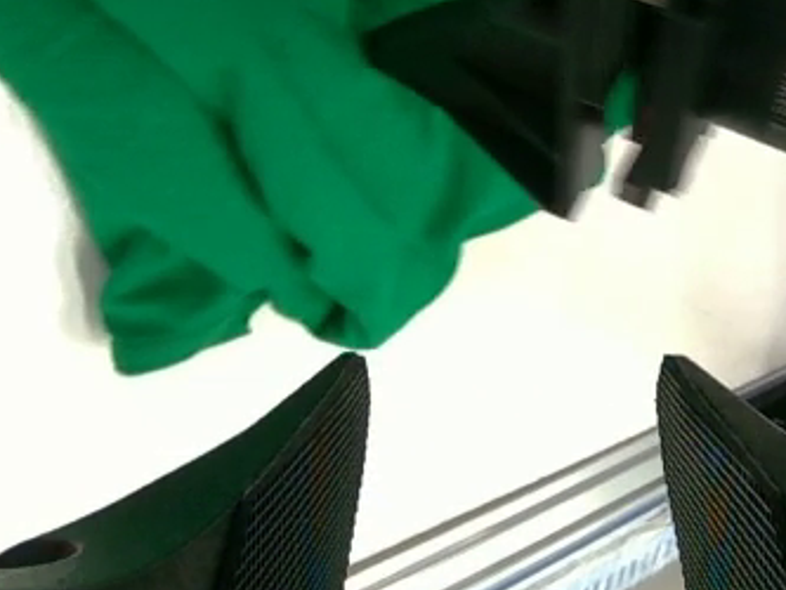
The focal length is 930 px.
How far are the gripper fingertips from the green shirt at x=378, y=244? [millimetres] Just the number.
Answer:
166
